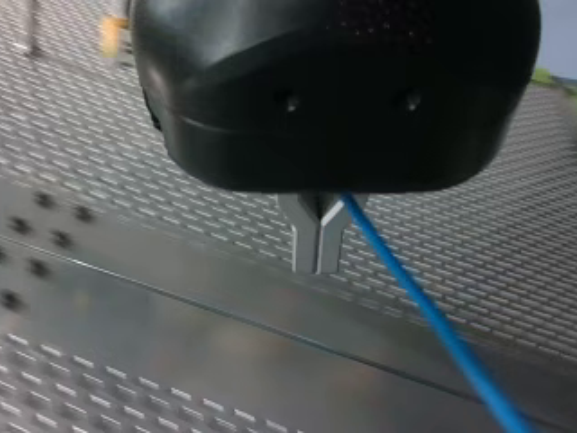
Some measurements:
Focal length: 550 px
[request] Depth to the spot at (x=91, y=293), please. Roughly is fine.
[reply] Roughly 35 cm.
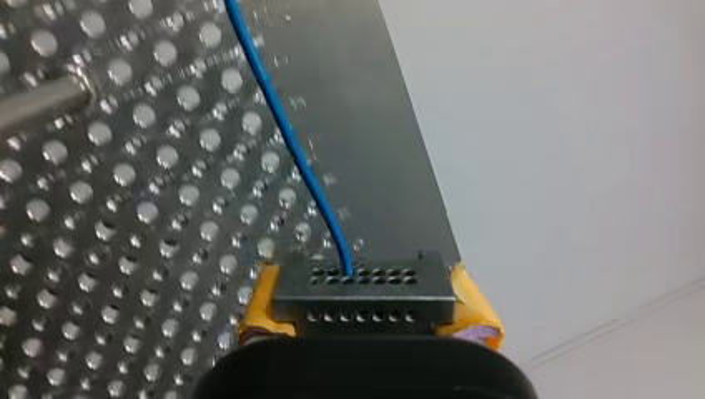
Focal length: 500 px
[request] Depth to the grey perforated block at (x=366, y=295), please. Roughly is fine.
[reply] Roughly 11 cm.
